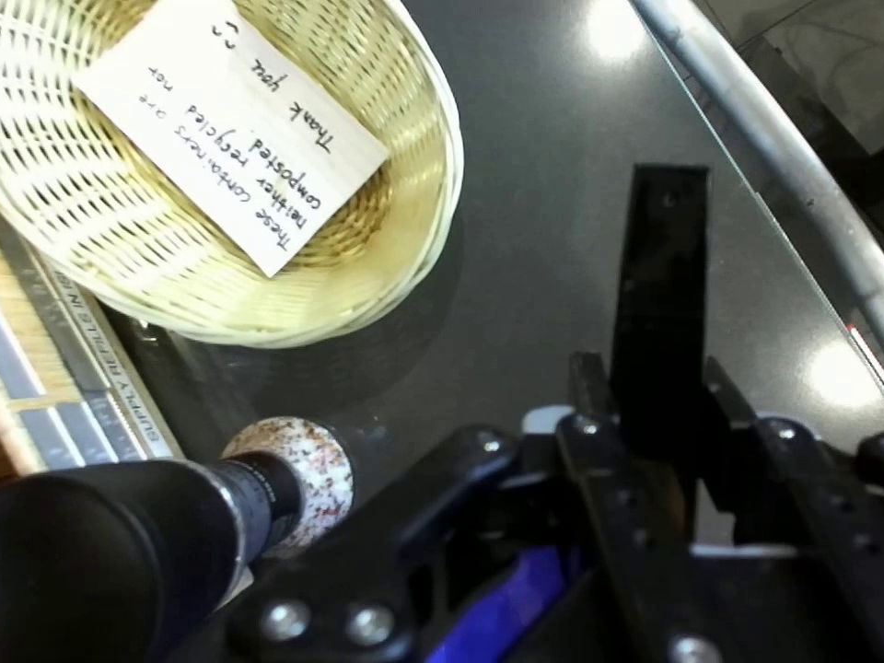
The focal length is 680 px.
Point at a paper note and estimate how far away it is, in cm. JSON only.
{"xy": [266, 153], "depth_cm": 30.3}
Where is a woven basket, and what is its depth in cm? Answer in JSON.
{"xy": [115, 226], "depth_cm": 28.0}
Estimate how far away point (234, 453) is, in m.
0.290
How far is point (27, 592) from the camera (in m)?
0.160
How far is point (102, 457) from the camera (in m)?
0.254
